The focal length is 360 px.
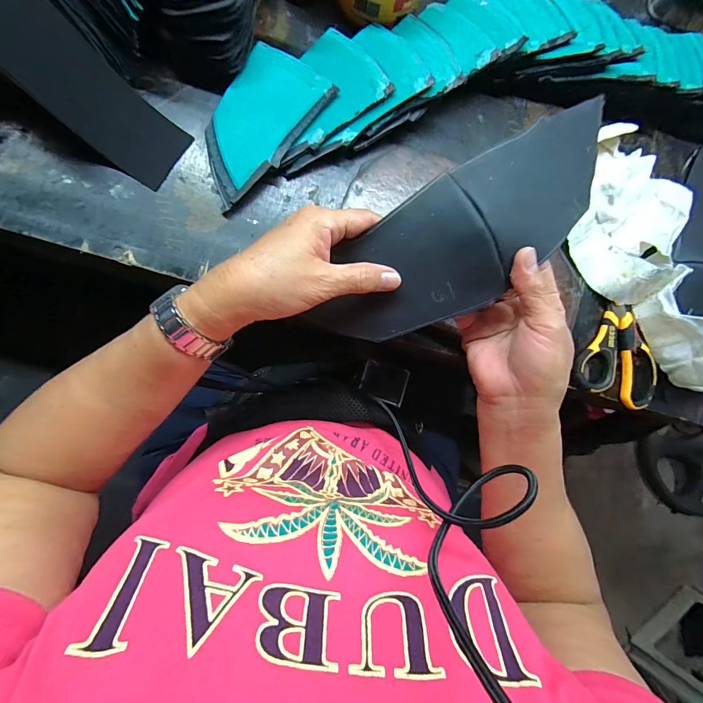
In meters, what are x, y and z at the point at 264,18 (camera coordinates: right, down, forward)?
(-0.089, -0.339, 0.363)

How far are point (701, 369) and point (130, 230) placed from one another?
58.4cm

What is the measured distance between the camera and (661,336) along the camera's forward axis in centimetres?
39.9

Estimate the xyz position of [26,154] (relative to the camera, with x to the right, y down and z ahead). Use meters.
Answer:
(-0.296, -0.180, 0.325)

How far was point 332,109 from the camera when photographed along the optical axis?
1.127 feet

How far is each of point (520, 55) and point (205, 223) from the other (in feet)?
1.180

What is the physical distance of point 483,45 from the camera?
35.1 cm

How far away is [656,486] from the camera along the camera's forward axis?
1.231 m

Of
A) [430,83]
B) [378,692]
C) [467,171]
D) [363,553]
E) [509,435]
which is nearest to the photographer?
[378,692]

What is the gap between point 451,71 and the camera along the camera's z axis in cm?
34.5

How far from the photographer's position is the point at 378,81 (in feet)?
1.124

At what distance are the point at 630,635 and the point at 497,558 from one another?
1.370 meters

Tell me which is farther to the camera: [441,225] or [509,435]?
[509,435]

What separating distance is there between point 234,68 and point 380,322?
0.284m

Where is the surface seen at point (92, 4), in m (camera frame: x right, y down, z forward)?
(-0.206, -0.277, 0.284)

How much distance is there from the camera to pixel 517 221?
254mm

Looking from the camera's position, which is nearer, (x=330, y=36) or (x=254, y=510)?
(x=254, y=510)

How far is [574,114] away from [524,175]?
71 mm

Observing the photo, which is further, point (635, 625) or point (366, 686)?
point (635, 625)

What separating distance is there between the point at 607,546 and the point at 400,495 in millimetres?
1288

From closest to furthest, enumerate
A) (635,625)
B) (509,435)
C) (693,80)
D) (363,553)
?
1. (363,553)
2. (509,435)
3. (693,80)
4. (635,625)

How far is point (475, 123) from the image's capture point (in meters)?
0.397

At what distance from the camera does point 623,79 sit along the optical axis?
382mm
